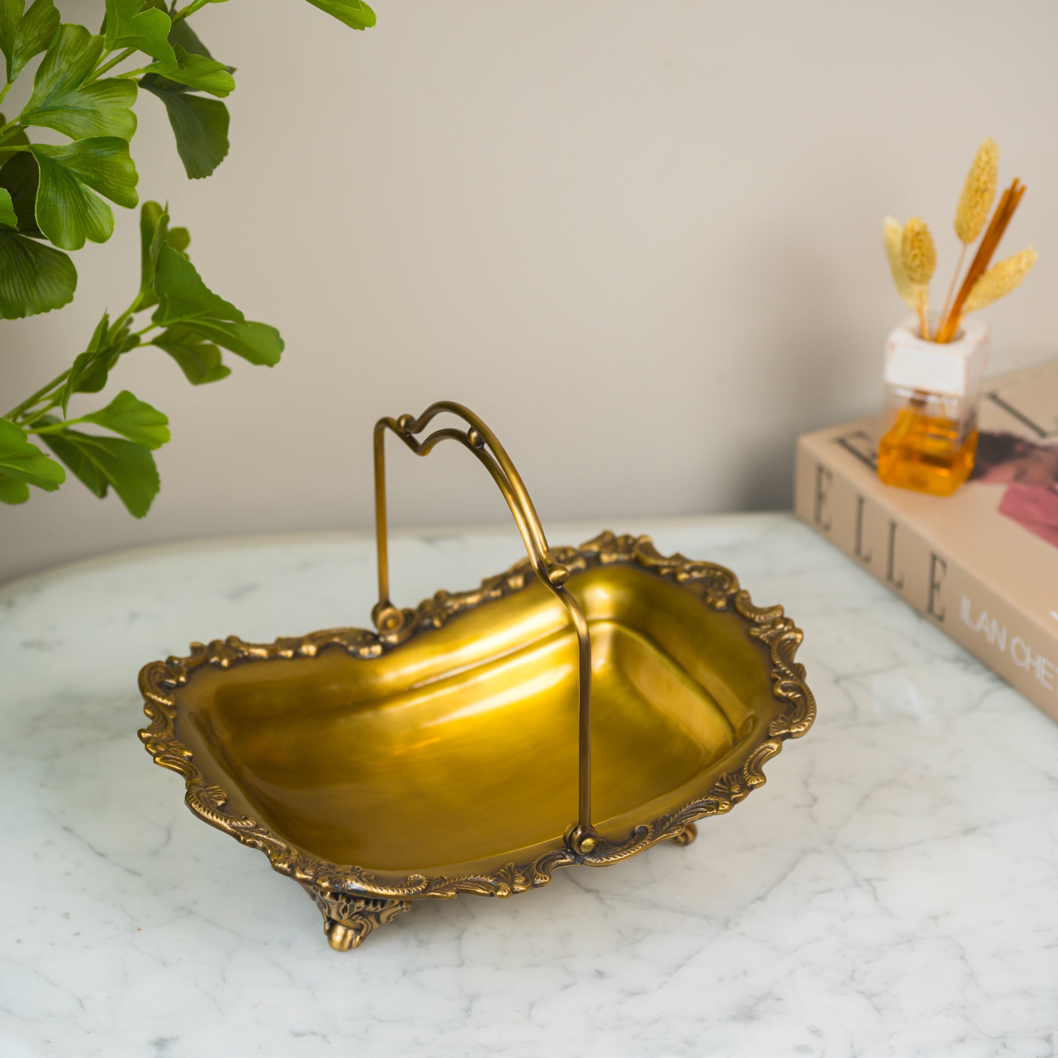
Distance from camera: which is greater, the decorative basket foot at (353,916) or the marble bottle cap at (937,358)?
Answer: the marble bottle cap
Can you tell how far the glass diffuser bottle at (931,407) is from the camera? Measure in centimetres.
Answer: around 92.0 cm
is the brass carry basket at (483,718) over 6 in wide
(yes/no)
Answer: yes
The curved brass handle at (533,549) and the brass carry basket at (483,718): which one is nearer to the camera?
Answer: the curved brass handle
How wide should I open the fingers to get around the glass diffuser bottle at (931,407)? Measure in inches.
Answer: around 1.8 in
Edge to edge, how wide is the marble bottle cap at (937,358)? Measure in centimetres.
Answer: around 5.1 cm
